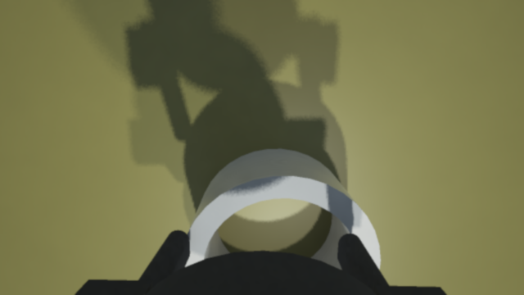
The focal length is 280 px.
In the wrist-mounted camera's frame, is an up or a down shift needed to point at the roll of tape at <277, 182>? up
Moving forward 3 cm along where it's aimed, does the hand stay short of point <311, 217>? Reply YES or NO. YES
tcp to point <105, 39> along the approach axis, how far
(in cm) 4.5
